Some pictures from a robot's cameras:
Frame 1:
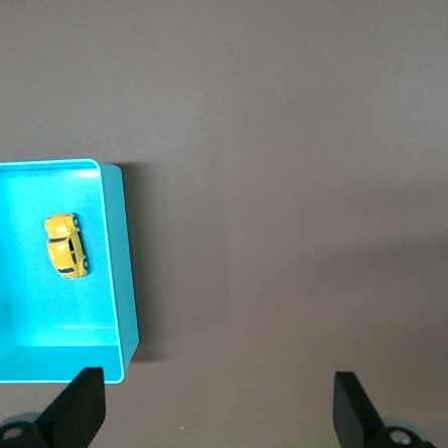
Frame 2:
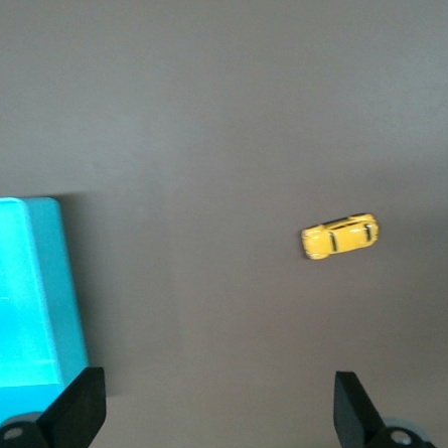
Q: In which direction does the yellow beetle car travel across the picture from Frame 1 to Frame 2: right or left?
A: Right
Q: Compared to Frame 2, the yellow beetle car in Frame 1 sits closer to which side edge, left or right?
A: Left
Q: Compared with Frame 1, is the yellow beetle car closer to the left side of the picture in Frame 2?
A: No
